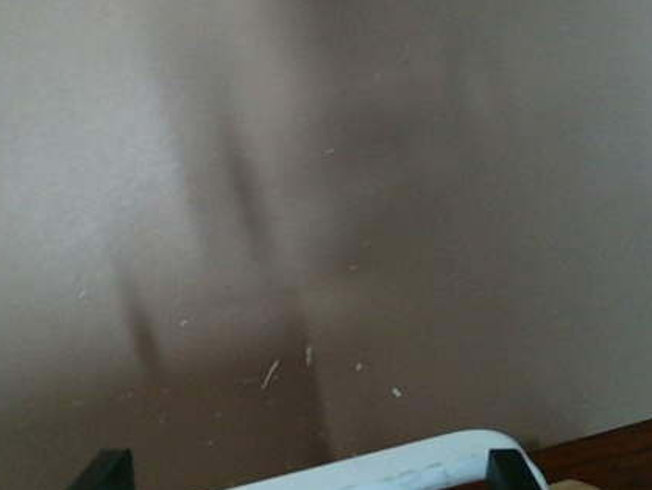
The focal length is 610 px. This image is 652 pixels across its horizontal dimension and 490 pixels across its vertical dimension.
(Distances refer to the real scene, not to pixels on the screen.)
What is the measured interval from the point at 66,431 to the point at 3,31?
0.18 m

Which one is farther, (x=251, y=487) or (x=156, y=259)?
(x=156, y=259)

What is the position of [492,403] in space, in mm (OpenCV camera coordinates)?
(87, 83, 312)

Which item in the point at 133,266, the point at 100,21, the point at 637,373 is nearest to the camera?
the point at 100,21

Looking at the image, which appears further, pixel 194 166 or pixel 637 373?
pixel 637 373

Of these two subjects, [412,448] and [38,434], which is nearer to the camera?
[412,448]

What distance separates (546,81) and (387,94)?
7.4cm

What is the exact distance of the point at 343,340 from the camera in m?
0.29

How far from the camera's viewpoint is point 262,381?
0.965 ft

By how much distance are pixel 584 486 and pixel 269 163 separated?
0.572 ft

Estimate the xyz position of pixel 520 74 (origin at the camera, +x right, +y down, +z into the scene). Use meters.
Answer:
(0.087, -0.077, 0.269)

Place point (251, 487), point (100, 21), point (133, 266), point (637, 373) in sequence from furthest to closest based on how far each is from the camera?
point (637, 373)
point (133, 266)
point (100, 21)
point (251, 487)

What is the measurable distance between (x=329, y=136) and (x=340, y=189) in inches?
0.95

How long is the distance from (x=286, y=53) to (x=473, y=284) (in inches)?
5.46

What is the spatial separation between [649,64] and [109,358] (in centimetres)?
28.4

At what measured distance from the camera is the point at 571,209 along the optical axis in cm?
28.9

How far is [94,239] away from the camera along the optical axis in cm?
26.7

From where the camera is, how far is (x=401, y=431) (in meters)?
0.31

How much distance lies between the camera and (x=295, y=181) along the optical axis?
0.887 feet

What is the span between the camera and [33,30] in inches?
9.54

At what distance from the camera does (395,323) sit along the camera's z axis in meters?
0.29

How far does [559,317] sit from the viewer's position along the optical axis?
0.30 m

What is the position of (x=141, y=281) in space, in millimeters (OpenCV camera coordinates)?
(-83, 17, 274)
